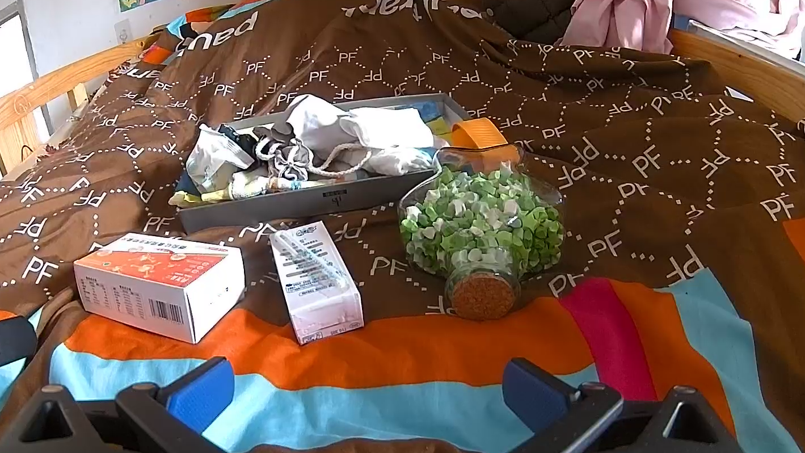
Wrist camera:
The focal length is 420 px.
how far away is the grey tray seen at (272, 211) from the camera in this shot

Estimated at 0.413 m.

Is the small white carton seen at (318, 285)'s width bigger than 0.1 m?

No.

Between the small white carton seen at (318, 285) and the orange-and-white box seen at (157, 285), which is further from where the shot was taken?

The small white carton is further away.

